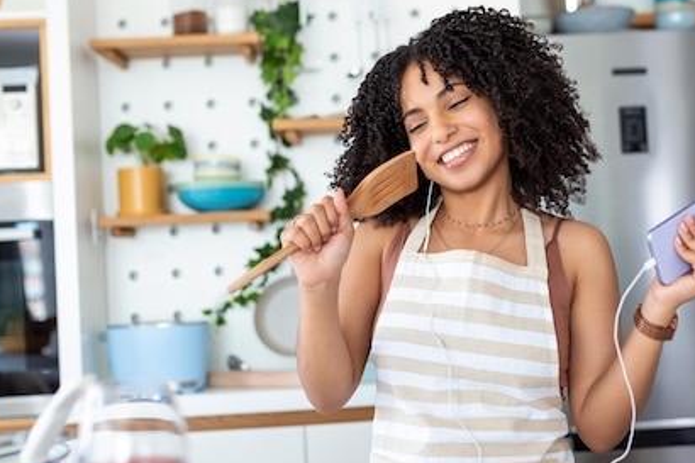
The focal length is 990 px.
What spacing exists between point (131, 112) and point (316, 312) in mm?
1852

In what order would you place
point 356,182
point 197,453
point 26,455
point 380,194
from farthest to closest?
point 197,453, point 356,182, point 380,194, point 26,455

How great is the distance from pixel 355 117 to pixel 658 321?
2.21 ft

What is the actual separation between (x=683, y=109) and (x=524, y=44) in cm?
112

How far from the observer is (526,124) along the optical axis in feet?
5.45

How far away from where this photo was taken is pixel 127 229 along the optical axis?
3.07 metres

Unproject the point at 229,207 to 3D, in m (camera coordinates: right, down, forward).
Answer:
(-0.35, -0.07, 2.96)

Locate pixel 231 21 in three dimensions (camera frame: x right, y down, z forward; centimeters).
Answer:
(-35, -63, 299)

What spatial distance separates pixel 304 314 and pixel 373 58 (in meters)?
1.78

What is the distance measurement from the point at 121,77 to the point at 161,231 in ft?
1.63

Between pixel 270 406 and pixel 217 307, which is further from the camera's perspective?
pixel 217 307

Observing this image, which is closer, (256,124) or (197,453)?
(197,453)

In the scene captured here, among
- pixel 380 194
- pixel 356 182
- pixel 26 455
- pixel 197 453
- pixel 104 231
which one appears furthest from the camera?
pixel 104 231

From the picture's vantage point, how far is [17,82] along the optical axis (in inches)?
108

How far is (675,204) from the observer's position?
2.64 metres

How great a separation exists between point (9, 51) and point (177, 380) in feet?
3.37

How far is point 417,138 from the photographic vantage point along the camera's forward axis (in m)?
1.61

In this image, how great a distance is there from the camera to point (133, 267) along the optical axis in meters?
3.11

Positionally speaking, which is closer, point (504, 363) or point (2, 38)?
point (504, 363)

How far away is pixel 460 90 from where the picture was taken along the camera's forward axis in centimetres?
162

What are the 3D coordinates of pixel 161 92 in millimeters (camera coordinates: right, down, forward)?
(-581, -436, 3150)

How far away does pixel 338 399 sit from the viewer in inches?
62.5

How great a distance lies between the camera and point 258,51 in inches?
122
